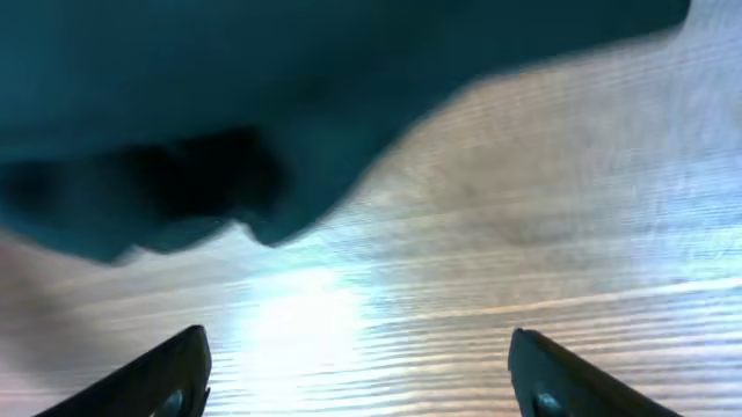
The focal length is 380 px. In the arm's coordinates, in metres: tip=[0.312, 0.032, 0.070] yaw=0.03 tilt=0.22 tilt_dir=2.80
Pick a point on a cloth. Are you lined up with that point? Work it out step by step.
Cloth: at (202, 115)
Where the gripper would land: (407, 220)
Gap right in the image ≈ -0.091 m
Gap up in the image ≈ 0.047 m
Image right, in the arm's axes = (cos(yaw), sin(yaw)) = (cos(0.03), sin(0.03)) = (1.000, 0.030)
Image up, in the arm's axes = (-sin(yaw), cos(yaw)) = (-0.030, 1.000)
Move = gap right · image right + gap up · image up = -0.091 · (1.000, 0.030) + 0.047 · (-0.030, 1.000) = (-0.092, 0.044) m
Target = tip + move = (0.312, 0.032) + (-0.092, 0.044) = (0.220, 0.076) m
Distance to move = √((-0.092)² + 0.044²) = 0.102 m
Lined up (within 0.02 m)? 0.102 ≥ 0.02, so no
